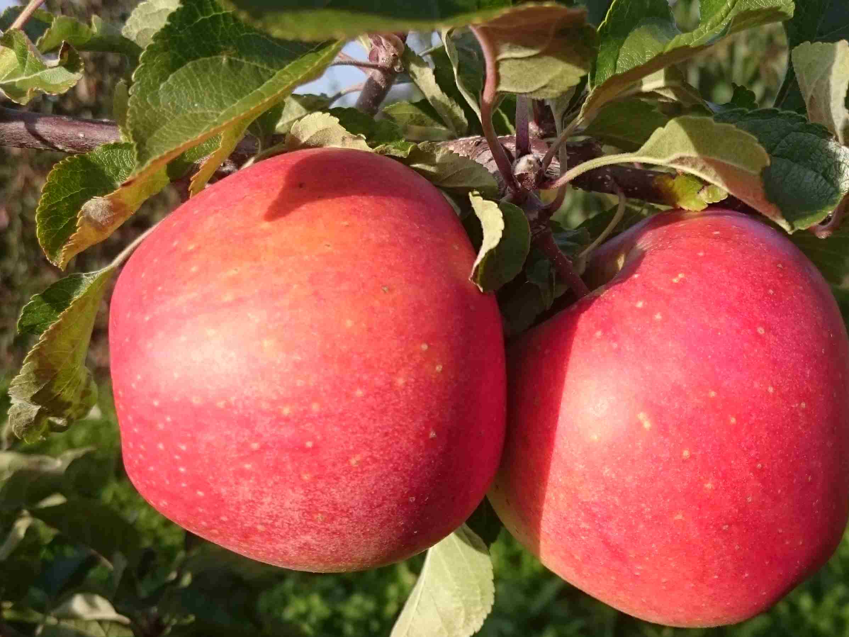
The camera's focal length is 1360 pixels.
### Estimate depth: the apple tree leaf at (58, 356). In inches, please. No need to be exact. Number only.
11

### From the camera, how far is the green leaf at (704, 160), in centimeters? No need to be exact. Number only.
25

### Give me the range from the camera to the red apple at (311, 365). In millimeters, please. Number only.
254

